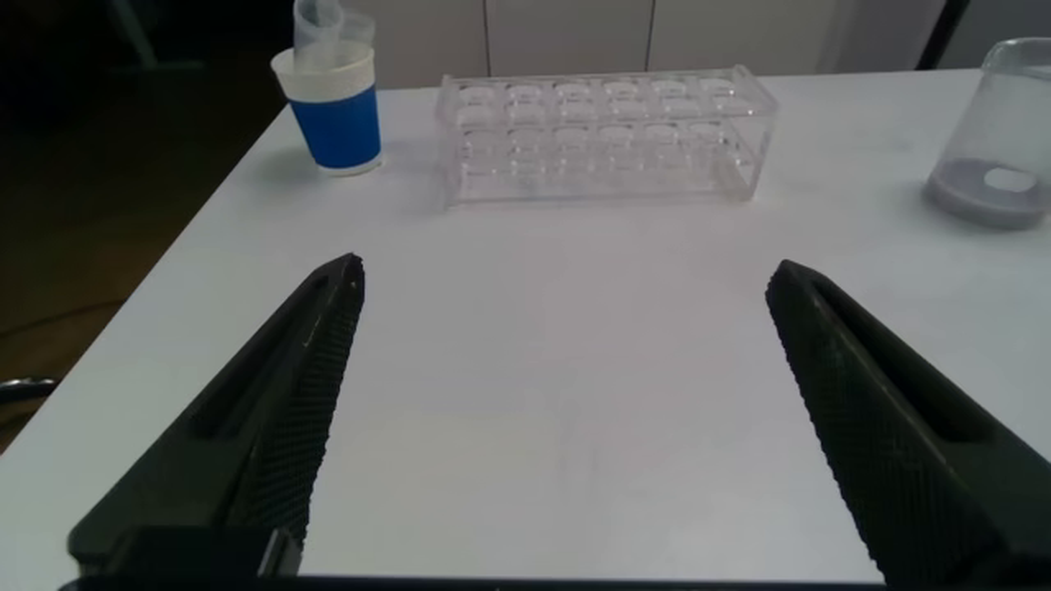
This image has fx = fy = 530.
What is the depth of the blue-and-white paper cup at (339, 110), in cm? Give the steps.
Actual span ~ 6.4 cm
Edges: (295, 114), (377, 107)
Span in pixels = sqrt((377 - 295)**2 + (114 - 107)**2) = 82 px
Distance from the camera = focal length * actual span / span in pixels = 530 * 6.4 / 82 = 41.4 cm
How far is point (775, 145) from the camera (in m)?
0.466
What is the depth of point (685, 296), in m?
0.327
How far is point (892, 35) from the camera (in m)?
1.168
